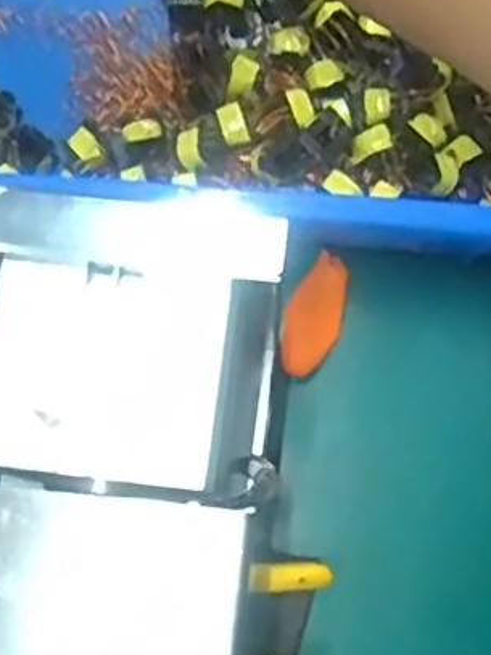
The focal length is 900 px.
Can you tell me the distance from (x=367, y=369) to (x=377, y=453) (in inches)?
1.51

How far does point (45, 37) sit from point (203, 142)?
0.11m

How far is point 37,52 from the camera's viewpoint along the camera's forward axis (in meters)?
0.45

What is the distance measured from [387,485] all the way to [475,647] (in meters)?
0.08

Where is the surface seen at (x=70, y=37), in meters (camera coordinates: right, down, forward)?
(-0.086, -0.142, 0.450)

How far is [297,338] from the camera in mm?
403

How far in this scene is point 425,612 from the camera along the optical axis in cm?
38.5

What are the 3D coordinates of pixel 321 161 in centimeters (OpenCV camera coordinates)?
(3.4, -7.4, 40.7)

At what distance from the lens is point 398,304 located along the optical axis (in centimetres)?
41.7

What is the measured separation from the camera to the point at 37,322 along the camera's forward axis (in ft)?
0.89

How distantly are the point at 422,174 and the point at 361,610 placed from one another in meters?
0.20

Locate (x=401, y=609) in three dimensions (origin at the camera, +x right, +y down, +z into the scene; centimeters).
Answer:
(6.8, 12.3, 38.5)

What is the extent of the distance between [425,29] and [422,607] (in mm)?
235

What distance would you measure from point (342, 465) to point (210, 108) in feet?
0.57

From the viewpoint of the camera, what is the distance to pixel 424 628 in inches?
15.06

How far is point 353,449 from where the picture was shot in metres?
0.40

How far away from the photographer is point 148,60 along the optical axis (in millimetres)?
439

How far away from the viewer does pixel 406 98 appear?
41.7cm
